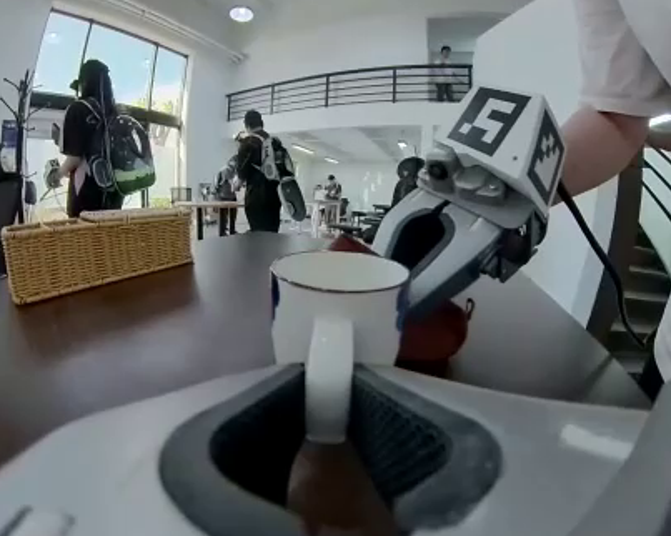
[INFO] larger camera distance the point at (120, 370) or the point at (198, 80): The point at (198, 80).
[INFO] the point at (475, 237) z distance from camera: 0.16 meters.
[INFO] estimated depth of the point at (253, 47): 4.64 meters.
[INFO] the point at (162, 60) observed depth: 3.61 meters.
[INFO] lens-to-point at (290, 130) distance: 5.05 meters.
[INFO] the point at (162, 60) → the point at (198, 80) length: 0.98 meters.
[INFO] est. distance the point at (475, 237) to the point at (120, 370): 0.28 meters.
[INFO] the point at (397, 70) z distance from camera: 3.92 meters.
